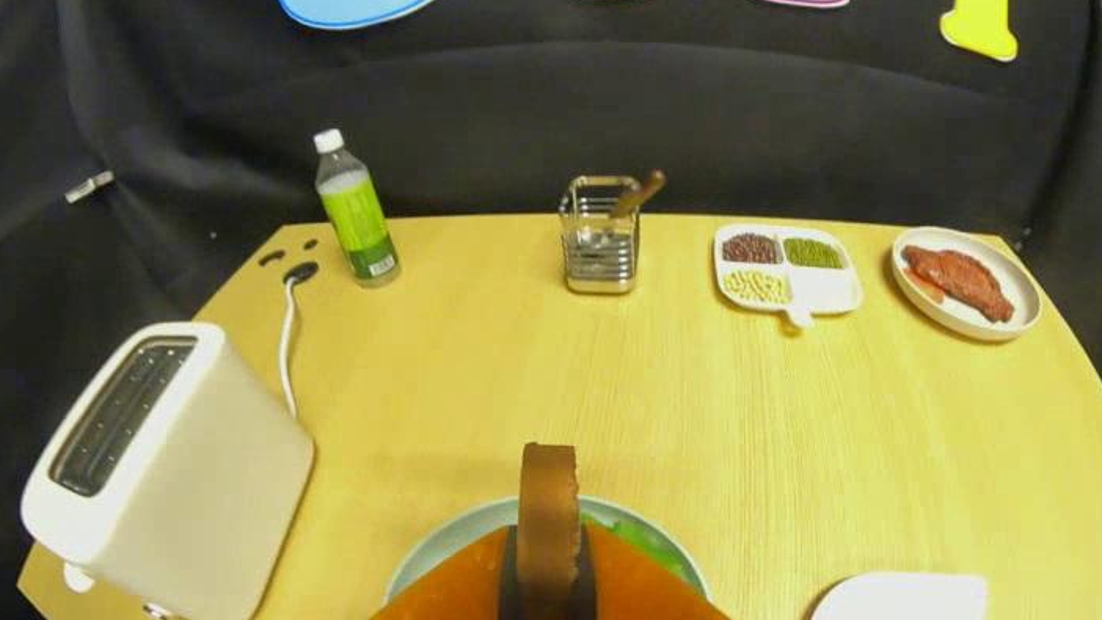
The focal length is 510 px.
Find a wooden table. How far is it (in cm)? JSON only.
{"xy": [732, 430], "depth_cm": 38.0}
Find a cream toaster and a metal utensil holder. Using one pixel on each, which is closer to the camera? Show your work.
Cream toaster: at (171, 471), depth ≈ 21.7 cm
Metal utensil holder: at (602, 236), depth ≈ 48.6 cm
Compare the depths: 21.7 < 48.6
Closer: cream toaster
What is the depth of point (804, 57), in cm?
50.7
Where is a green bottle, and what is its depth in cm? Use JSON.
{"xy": [357, 211], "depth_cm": 53.9}
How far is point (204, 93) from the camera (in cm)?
62.8
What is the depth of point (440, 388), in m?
0.452
